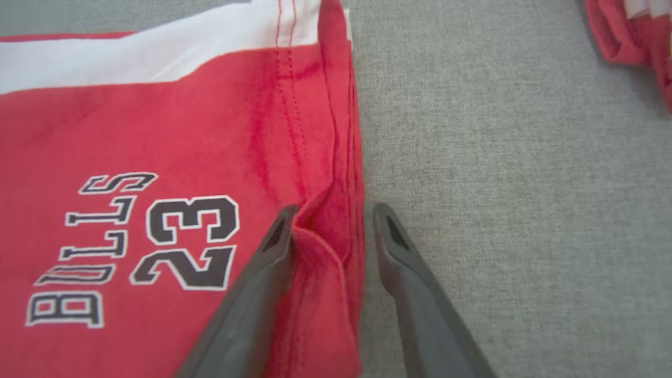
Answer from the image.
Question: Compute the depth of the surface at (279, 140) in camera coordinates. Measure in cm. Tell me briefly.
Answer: Looking through the camera, the surface at (279, 140) is about 12.0 centimeters away.

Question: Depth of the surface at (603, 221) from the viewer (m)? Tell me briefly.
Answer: The surface at (603, 221) has a depth from the camera of 0.090 meters.

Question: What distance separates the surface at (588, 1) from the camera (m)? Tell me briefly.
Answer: The camera sees the surface at (588, 1) at a depth of 0.119 meters.

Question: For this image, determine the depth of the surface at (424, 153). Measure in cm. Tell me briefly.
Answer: From the lens, the surface at (424, 153) is about 10.8 centimeters away.

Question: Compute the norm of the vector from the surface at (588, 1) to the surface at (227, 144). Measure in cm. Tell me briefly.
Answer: The surface at (588, 1) and the surface at (227, 144) sit about 17.4 centimeters from each other.

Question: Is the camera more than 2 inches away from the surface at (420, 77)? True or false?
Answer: true

